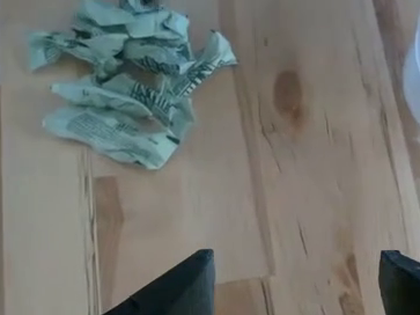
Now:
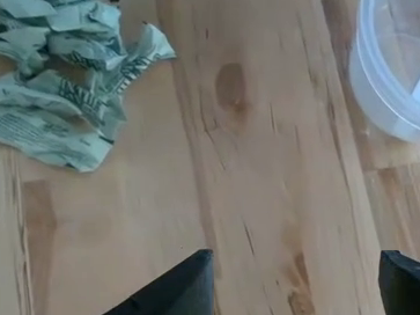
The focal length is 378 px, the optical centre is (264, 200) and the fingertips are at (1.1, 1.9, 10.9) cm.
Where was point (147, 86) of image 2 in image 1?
[211, 90]
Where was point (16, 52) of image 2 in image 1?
[95, 57]
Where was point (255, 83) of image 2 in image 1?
[310, 90]
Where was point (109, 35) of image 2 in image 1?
[179, 42]
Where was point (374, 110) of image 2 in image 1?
out of view
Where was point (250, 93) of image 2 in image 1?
[306, 99]
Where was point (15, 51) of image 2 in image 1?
[94, 56]
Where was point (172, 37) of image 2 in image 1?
[235, 45]
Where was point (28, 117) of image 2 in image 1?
[102, 117]
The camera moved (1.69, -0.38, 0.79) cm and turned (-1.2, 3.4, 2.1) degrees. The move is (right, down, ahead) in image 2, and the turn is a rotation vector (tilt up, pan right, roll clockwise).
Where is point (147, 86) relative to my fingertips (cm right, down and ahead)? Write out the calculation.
Same point in image 1: (211, 90)
Lens distortion: small
With the camera's turn undone = (211, 90) rotated by (1.2, -3.4, -2.1) degrees = (183, 83)
Parallax in x = 183 − 147 = 36 px
Pixels from centre = 183 − 264 = -81 px
Depth = (focal length × move right − pixels from centre × move ahead) / parallax = (378 × 1.69 − (-81) × 0.79) / 36 = (638.82 − (-63.99)) / 36 = 702.81 / 36 = 19.5 cm
Right of the camera = (x − centre x) × depth / focal length = (147 − 264) × 19.5 / 378 = -6.0 cm
Down from the camera = (y − centre y) × depth / focal length = (86 − 200) × 19.5 / 378 = -5.9 cm
From the fingertips = (right, down, depth) − fingertips = (-6.0, -5.9, 19.5) − (1.1, 1.9, 10.9) = (-7.1, -7.8, 8.6) cm
If I closed now, would that point be between the fingertips? no
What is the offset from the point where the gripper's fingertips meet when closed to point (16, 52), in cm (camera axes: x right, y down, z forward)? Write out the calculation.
Same point in image 1: (95, 57)
Lens distortion: small
With the camera's turn undone = (95, 57) rotated by (1.2, -3.4, -2.1) degrees = (60, 50)
Parallax in x = 60 − 16 = 44 px
Pixels from centre = 60 − 264 = -204 px
Depth = (focal length × move right − pixels from centre × move ahead) / parallax = (378 × 1.69 − (-204) × 0.79) / 44 = (638.82 − (-161.16)) / 44 = 799.98 / 44 = 18.2 cm
Right of the camera ≈ -12.1 cm
Down from the camera ≈ -7.2 cm
From the fingertips = (right, down, depth) − fingertips = (-12.1, -7.2, 18.2) − (1.1, 1.9, 10.9) = (-13.2, -9.1, 7.3) cm
If I closed now, would that point be between the fingertips? no
